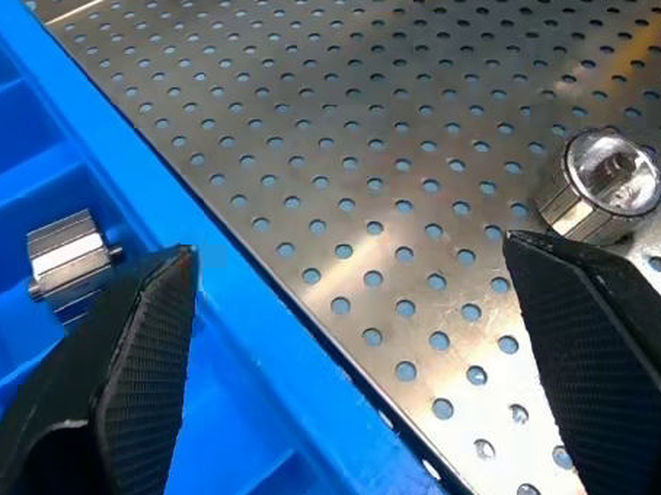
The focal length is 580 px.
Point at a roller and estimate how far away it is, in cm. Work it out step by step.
Position in the image: (600, 184)
Opposite edges: (562, 154), (635, 227)
Size in the image = sqrt((635 - 562)^2 + (227 - 154)^2) = 103 px
True size: about 3.7 cm
Depth = focal length * true size / size in the image = 580 * 3.7 / 103 = 20.8 cm
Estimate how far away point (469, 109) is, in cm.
28.7
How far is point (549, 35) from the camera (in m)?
0.317
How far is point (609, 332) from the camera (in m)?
0.072
